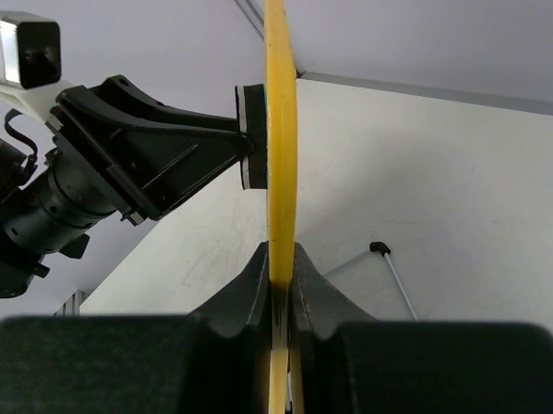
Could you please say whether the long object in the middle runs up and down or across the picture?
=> It runs up and down the picture.
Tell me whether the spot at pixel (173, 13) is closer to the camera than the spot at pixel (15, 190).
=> no
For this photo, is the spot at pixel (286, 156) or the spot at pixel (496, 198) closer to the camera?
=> spot at pixel (286, 156)
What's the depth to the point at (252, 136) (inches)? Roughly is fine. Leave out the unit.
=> 10
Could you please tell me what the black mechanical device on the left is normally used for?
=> Gripping and moving objects.
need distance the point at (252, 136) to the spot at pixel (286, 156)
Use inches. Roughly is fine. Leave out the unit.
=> 7
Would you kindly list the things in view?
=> There is a long yellow object, a black robot gripper on the left, dark gripper fingers at the bottom, and a thin pale rod with a black end on a white surface.
